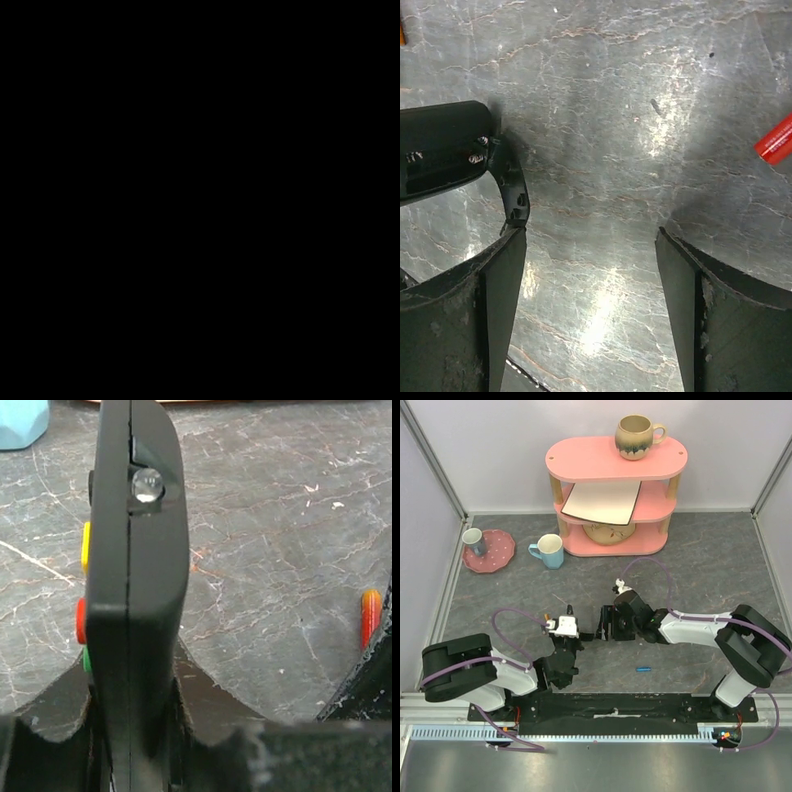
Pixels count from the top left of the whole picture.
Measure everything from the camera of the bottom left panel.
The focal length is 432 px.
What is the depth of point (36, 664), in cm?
24.5
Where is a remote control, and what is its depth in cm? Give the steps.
Pixel: (132, 563)
Opposite edges: (86, 596), (184, 602)
Size in the image = √((184 - 86)² + (602 - 596)²) = 98 px
Physical size ≈ 1.4 cm
Depth = focal length · physical size / size in the image = 432 · 1.4 / 98 = 6.2 cm
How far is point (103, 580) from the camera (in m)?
0.06
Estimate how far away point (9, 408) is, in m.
0.32
